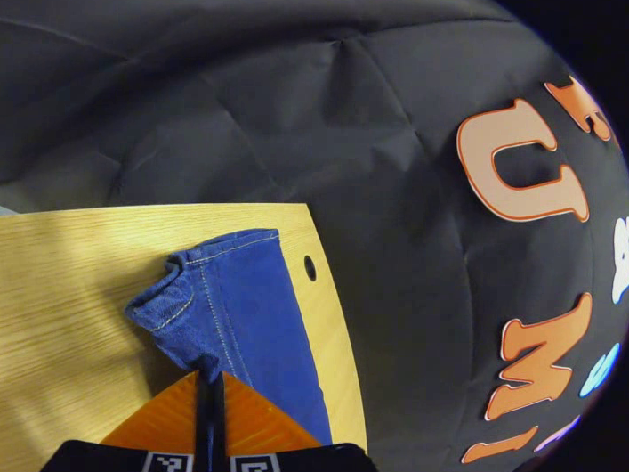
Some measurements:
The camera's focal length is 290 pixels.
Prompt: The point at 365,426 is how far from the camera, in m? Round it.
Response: The depth is 0.78 m.

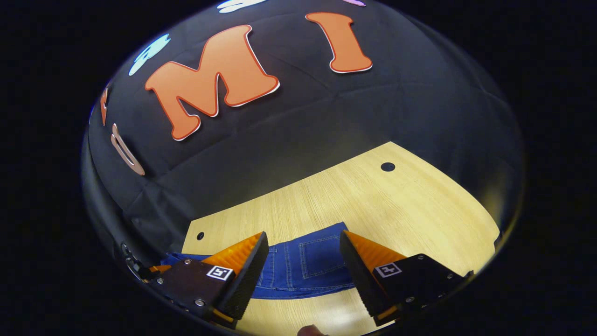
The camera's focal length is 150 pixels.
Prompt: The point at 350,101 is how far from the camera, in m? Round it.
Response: The depth is 0.38 m.

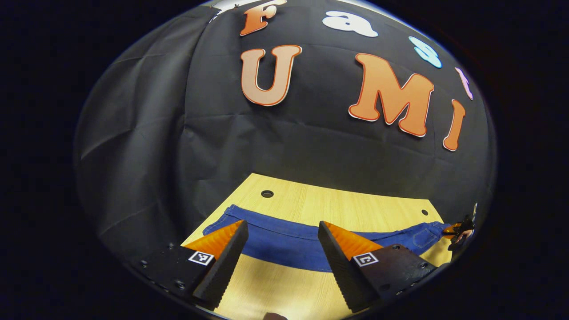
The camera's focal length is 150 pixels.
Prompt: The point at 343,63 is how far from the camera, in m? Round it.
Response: The depth is 0.35 m.

